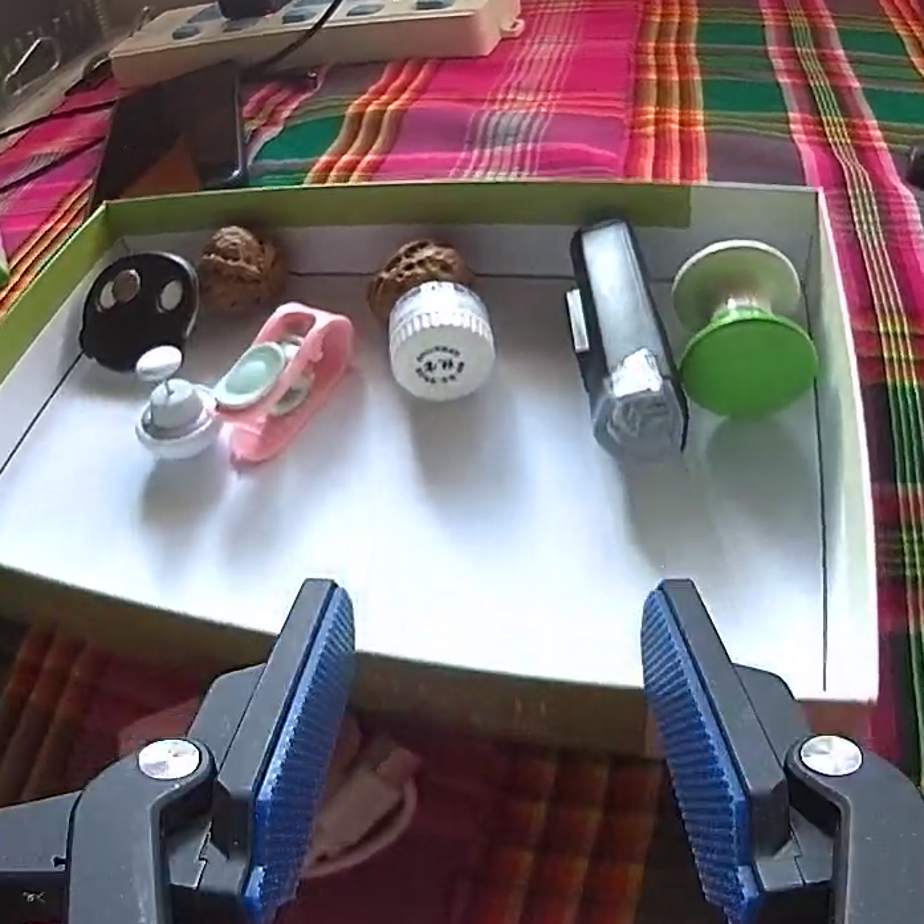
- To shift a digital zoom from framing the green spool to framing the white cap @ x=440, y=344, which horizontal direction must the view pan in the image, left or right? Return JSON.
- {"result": "left"}
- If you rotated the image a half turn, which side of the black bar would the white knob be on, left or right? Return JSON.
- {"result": "right"}
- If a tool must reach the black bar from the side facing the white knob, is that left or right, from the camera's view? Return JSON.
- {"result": "left"}
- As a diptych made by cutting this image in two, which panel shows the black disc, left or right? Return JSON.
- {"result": "left"}
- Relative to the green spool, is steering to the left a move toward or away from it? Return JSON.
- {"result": "away from"}
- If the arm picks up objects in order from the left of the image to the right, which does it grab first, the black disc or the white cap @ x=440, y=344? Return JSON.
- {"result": "the black disc"}
